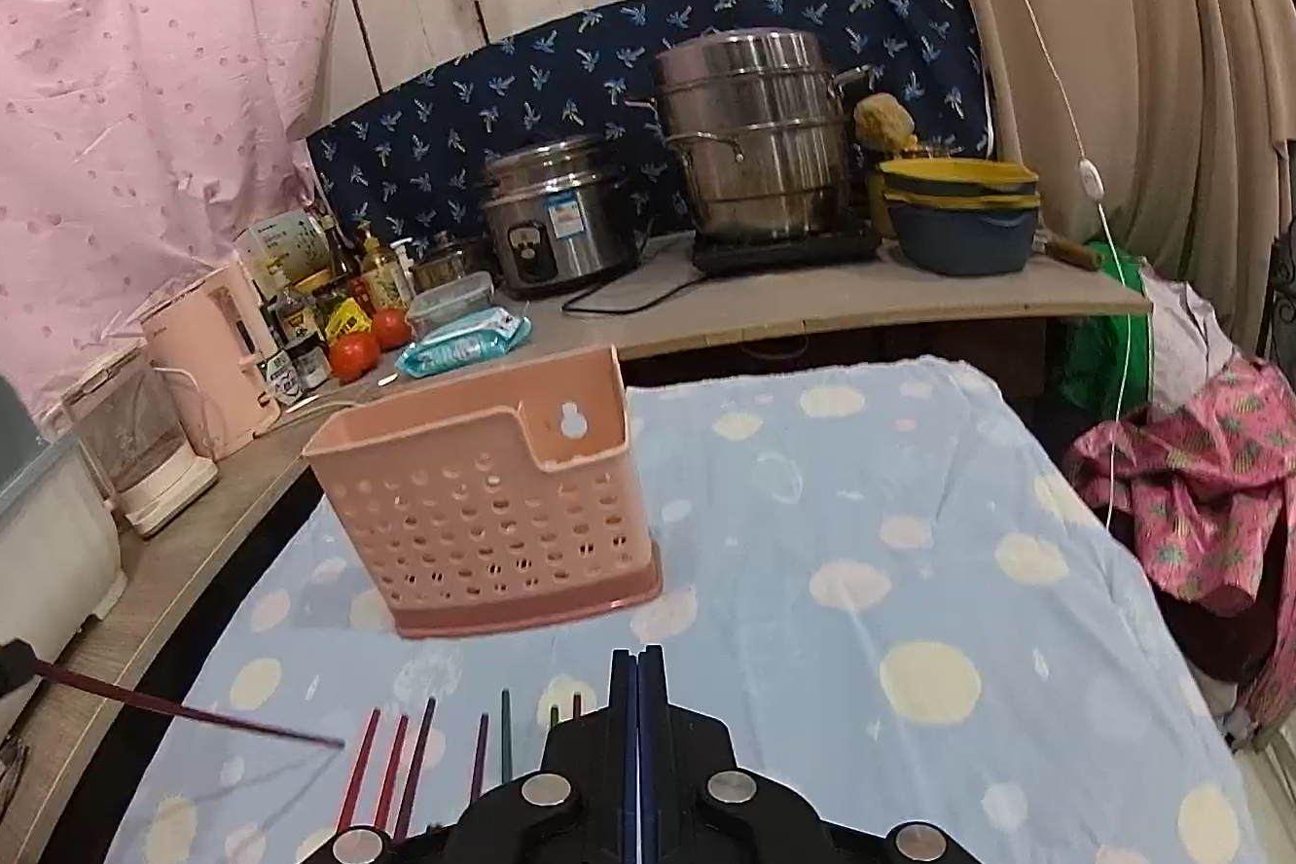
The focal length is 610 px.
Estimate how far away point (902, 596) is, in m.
0.324
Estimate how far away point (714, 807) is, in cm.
7.4
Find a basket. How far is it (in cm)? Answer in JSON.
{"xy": [489, 519], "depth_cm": 33.2}
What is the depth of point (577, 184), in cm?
86.6
